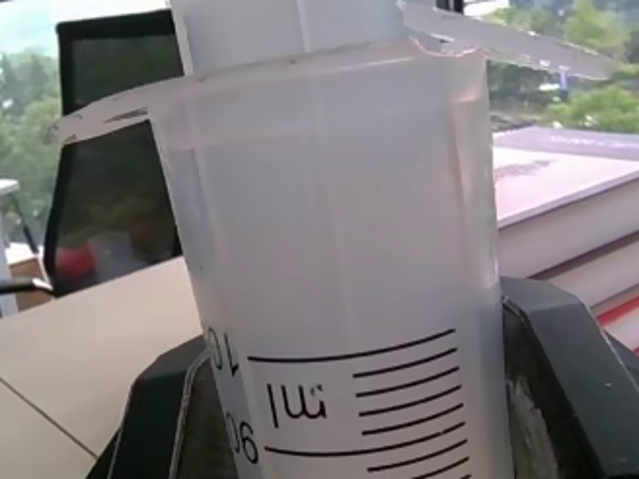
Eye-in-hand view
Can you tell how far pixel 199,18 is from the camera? roughly 8.0 cm
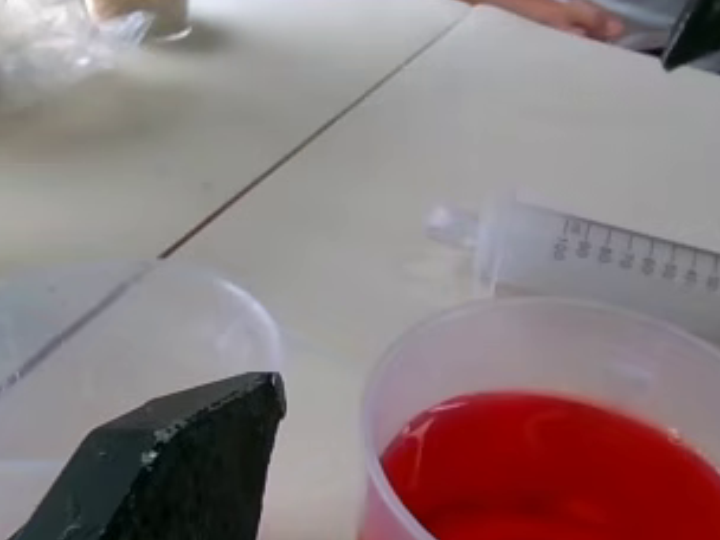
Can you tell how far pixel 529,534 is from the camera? roughly 23.5 cm
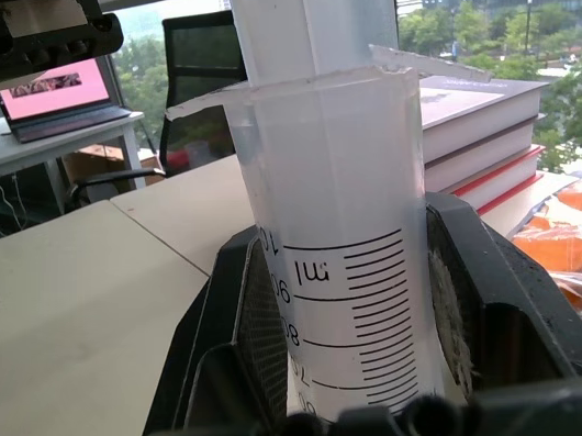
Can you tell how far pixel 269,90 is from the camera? roughly 7.3 cm
